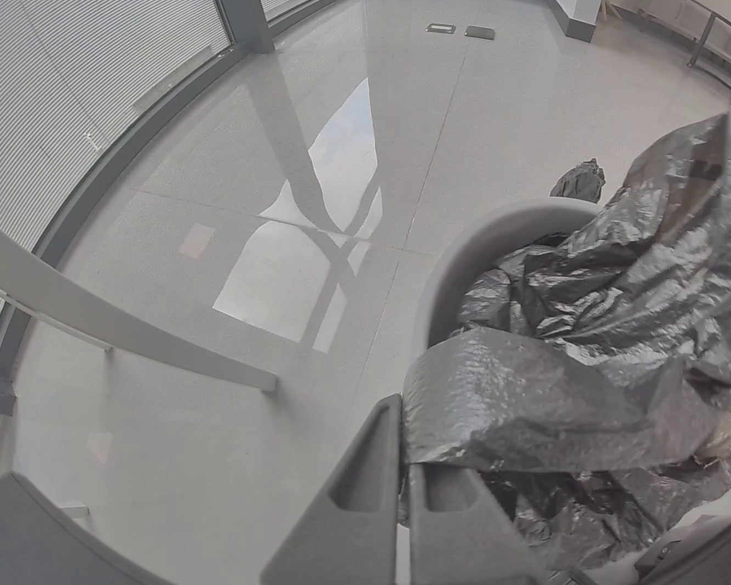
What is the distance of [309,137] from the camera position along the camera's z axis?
60.2 centimetres

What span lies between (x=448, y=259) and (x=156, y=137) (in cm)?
106.5

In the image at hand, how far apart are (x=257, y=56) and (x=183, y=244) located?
0.963m

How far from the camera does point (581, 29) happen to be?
70.6cm

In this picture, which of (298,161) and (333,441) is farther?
(298,161)

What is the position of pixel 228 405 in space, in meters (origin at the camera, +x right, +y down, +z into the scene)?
(-0.202, 0.169, 0.391)

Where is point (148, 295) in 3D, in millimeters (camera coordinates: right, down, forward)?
(-426, 18, 488)

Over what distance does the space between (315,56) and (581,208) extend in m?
1.104

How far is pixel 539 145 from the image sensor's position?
502 mm

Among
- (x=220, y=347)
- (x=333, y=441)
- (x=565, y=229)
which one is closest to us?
(x=565, y=229)

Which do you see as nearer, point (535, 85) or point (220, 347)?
point (220, 347)

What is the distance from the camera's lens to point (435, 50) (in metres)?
0.743

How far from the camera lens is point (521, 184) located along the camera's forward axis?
46.7 cm

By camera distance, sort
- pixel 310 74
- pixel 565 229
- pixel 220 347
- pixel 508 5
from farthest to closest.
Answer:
pixel 508 5, pixel 310 74, pixel 220 347, pixel 565 229

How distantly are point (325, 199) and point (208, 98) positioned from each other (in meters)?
0.753

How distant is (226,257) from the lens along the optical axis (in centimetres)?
49.5

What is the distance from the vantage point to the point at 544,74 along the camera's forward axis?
62.7 centimetres

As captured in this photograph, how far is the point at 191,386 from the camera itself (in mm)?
408

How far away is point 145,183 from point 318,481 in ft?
2.683

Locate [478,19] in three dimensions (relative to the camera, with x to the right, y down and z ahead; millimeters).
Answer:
(499, -1256, 873)

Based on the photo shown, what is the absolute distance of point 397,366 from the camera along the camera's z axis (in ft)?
1.248

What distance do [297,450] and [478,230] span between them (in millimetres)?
355
